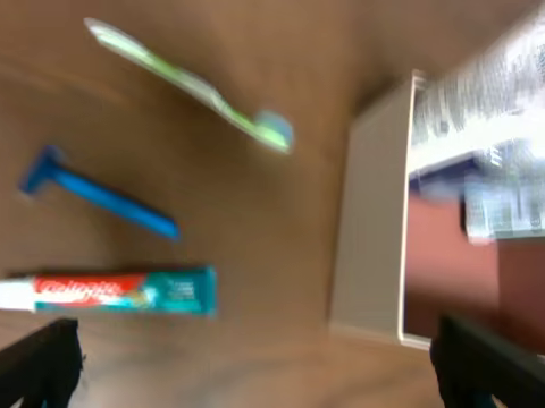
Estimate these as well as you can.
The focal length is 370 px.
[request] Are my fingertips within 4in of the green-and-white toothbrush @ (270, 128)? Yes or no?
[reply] no
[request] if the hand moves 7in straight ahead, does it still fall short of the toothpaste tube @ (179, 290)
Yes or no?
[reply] no
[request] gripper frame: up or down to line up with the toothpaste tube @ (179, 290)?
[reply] down
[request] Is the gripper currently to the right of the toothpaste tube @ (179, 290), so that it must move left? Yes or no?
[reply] yes
